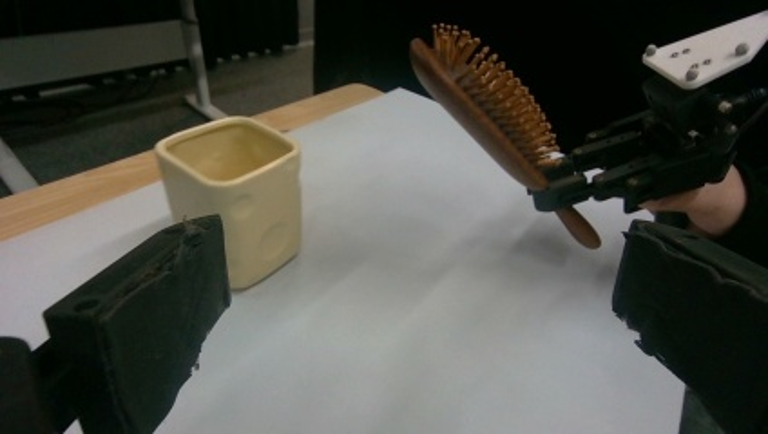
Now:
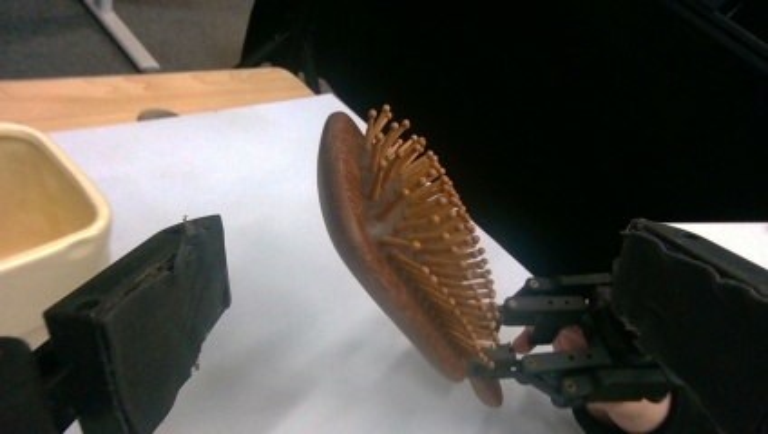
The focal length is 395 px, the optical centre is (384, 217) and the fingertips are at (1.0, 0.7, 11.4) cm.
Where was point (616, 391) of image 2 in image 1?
[672, 174]
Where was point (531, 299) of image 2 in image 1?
[592, 144]
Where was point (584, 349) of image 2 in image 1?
[640, 159]
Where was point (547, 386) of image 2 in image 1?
[617, 189]
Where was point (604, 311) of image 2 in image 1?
[651, 130]
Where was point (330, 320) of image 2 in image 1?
[452, 228]
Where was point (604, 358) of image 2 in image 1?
[657, 160]
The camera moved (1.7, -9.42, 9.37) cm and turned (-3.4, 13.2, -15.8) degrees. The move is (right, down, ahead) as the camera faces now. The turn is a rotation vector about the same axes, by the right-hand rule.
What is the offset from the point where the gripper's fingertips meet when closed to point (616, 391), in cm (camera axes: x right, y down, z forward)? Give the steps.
In image 1: (672, 174)
Lens distortion: small
Corrected for the turn = (672, 174) rotated by (3.4, -13.2, 15.8) degrees = (556, 216)
Disparity in y = 216 − 391 = -175 px
Pixels from centre = 216 − 217 = -1 px
Depth = (focal length × move down − pixels from centre × move ahead) / disparity = (395 × (-9.42) − (-1) × 9.37) / (-175) = (-3720.9 − (-9.37)) / (-175) = -3711.53 / (-175) = 21.2 cm
Right of the camera ≈ 12.6 cm
Down from the camera ≈ 9.5 cm
From the fingertips = (right, down, depth) − fingertips = (12.6, 9.5, 21.2) − (1.0, 0.7, 11.4) = (11.6, 8.8, 9.8) cm
Between the fingers? no
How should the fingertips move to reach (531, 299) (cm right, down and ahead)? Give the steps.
In image 1: (592, 144)
Lens distortion: small
Corrected for the turn = (592, 144) rotated by (3.4, -13.2, 15.8) degrees = (502, 170)
Disparity in y = 170 − 299 = -129 px
Pixels from centre = 170 − 217 = -47 px
Depth = (focal length × move down − pixels from centre × move ahead) / disparity = (395 × (-9.42) − (-47) × 9.37) / (-129) = (-3720.9 − (-440.39)) / (-129) = -3280.51 / (-129) = 25.4 cm
Right of the camera = (x − centre x) × depth / focal length = (531 − 384) × 25.4 / 395 = 9.5 cm
Down from the camera = (y − centre y) × depth / focal length = (299 − 217) × 25.4 / 395 = 5.3 cm
From the fingertips = (right, down, depth) − fingertips = (9.5, 5.3, 25.4) − (1.0, 0.7, 11.4) = (8.5, 4.6, 14.0) cm
Between the fingers? no
